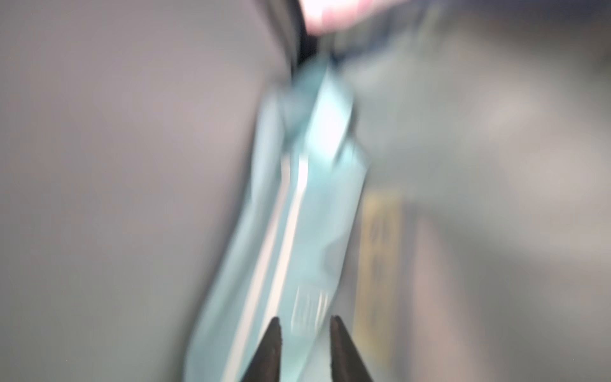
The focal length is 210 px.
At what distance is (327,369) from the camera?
0.176 m

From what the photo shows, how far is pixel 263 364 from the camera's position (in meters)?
0.065

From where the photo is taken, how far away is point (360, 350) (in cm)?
17.5

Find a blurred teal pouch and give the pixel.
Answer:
[298,215]

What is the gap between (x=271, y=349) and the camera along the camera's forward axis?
71mm
